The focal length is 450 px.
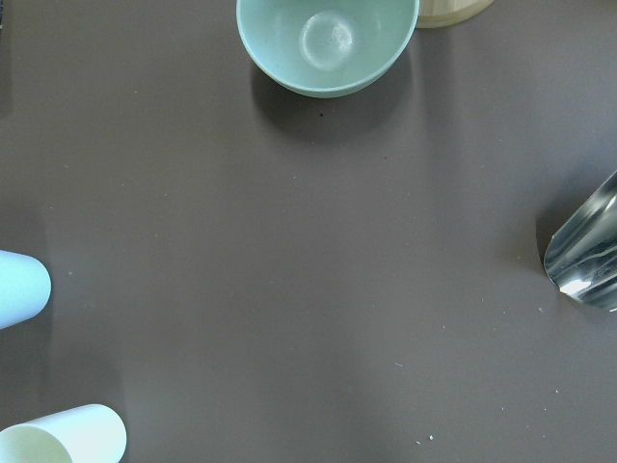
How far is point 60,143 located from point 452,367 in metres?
0.391

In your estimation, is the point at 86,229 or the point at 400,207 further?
the point at 86,229

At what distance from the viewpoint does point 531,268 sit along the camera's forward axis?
351mm

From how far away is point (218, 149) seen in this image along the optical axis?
387mm

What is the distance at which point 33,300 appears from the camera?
0.367m

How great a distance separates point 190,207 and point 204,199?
0.015 meters

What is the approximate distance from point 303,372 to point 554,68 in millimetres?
321

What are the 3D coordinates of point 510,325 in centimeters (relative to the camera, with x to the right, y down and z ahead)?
(15.7, 7.5, 34.9)

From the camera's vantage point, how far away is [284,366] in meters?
0.367

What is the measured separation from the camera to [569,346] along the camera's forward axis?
0.343m

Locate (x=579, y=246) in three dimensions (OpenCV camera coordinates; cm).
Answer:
(19.8, 1.2, 32.6)

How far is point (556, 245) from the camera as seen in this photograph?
33.2 cm

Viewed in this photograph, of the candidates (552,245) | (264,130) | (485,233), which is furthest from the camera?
(264,130)

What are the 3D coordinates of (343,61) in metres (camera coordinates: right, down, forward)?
(0.028, -0.141, 0.372)

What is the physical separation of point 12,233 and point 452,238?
15.27 inches

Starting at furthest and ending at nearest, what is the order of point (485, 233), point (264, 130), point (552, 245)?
1. point (264, 130)
2. point (485, 233)
3. point (552, 245)

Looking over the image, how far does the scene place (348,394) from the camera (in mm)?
359

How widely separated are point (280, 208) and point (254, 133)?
0.069 metres

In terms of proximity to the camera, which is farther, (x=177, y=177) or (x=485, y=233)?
(x=177, y=177)

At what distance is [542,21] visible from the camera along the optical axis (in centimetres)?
36.4

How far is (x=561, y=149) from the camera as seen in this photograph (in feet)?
1.165

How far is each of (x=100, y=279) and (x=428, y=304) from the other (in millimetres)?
281
